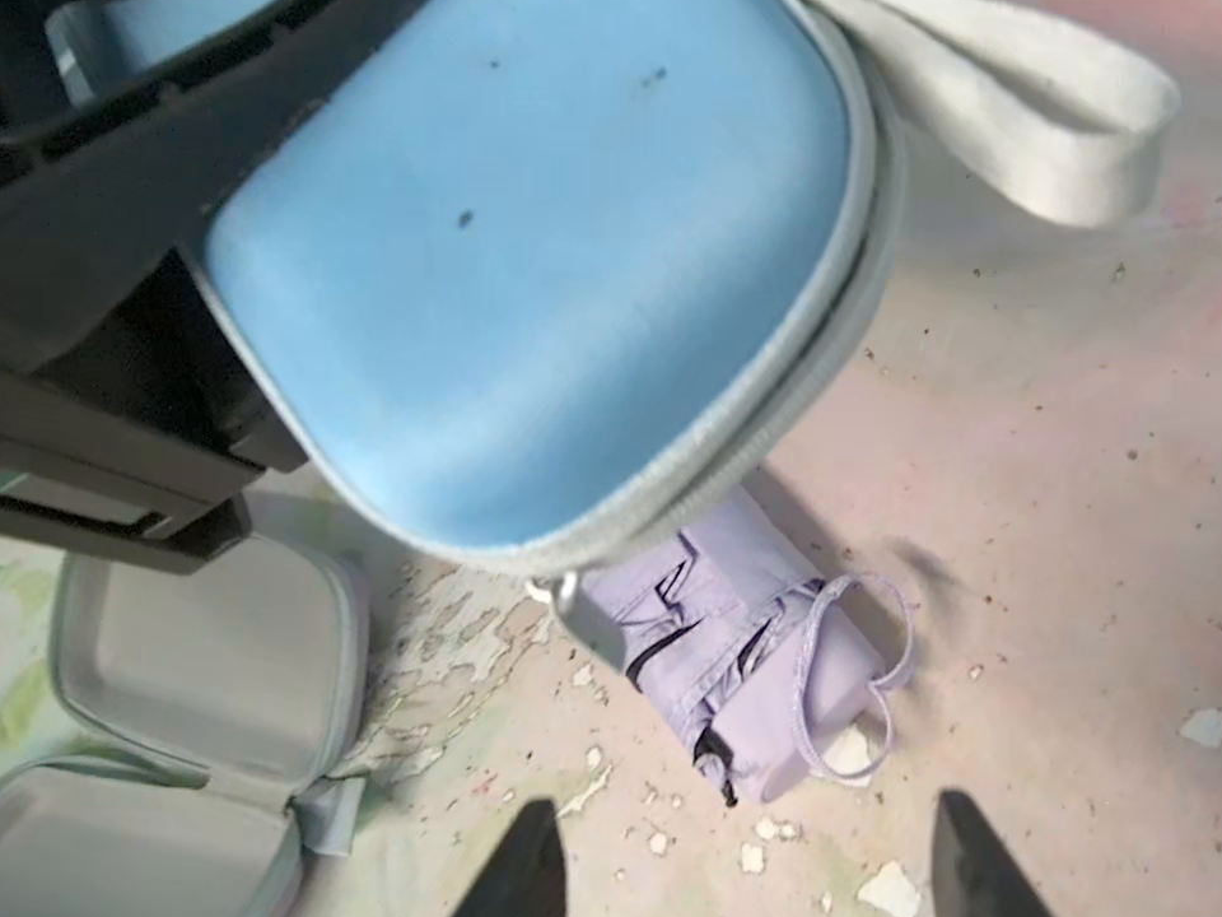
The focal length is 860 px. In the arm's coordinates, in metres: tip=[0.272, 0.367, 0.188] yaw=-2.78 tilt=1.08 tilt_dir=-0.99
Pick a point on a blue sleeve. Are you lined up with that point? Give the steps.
Blue sleeve: at (546, 208)
Where the gripper would land, going straight down: (967, 894)
Error right in the image ≈ -0.010 m
Error up in the image ≈ 0.059 m
Image right, in the arm's axes = (cos(yaw), sin(yaw)) = (cos(-2.78), sin(-2.78)) = (-0.935, -0.354)
Image up, in the arm's axes = (-sin(yaw), cos(yaw)) = (0.354, -0.935)
Move = error right × image right + error up × image up = -0.010 × (-0.935, -0.354) + 0.059 × (0.354, -0.935) = (0.030, -0.052) m
New position = tip + move = (0.272, 0.367) + (0.030, -0.052) = (0.302, 0.315) m
Length of the move = √(0.030² + (-0.052)²) = 0.060 m
Lined up (within 0.02 m)? 0.060 ≥ 0.02, so no
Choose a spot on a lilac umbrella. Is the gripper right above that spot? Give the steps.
Lilac umbrella: at (744, 656)
Where the gripper would land, going straight down: (967, 894)
Error right in the image ≈ -0.052 m
Error up in the image ≈ 0.056 m
Image right, in the arm's axes = (cos(yaw), sin(yaw)) = (cos(-2.78), sin(-2.78)) = (-0.935, -0.354)
Image up, in the arm's axes = (-sin(yaw), cos(yaw)) = (0.354, -0.935)
Move = error right × image right + error up × image up = -0.052 × (-0.935, -0.354) + 0.056 × (0.354, -0.935) = (0.068, -0.034) m
New position = tip + move = (0.272, 0.367) + (0.068, -0.034) = (0.340, 0.333) m
Length of the move = √(0.068² + (-0.034)²) = 0.076 m
Lined up (within 0.02 m)? 0.076 ≥ 0.02, so no
